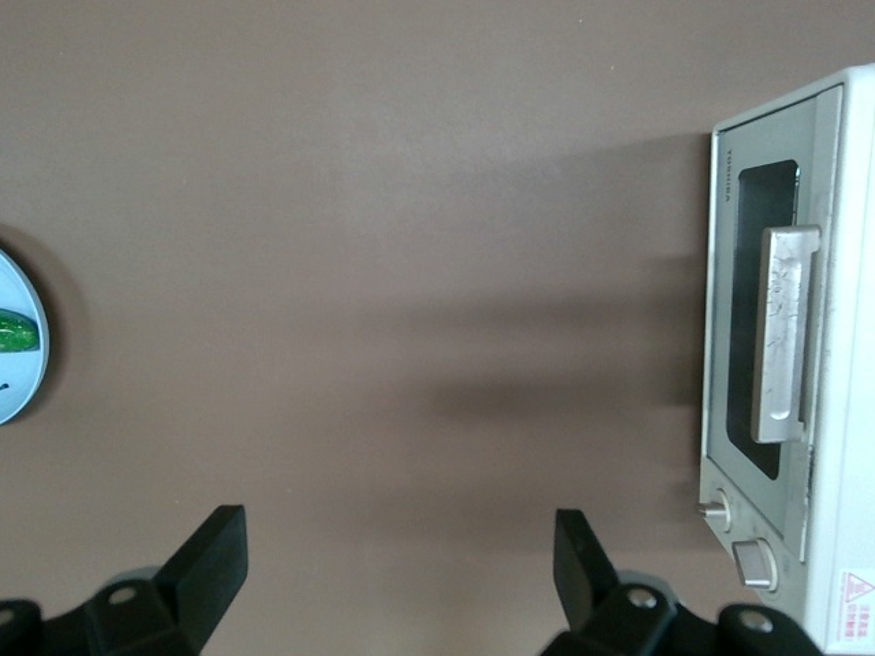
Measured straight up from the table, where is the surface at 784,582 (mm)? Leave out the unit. 176
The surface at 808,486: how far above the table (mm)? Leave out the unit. 196
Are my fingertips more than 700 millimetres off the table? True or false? False
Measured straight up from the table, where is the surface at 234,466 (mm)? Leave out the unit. 0
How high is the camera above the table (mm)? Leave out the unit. 514
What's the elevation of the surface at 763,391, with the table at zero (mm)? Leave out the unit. 189
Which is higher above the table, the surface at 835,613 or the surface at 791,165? surface at 835,613
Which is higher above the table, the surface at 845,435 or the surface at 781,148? surface at 845,435
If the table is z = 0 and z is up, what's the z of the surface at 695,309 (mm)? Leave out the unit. 0
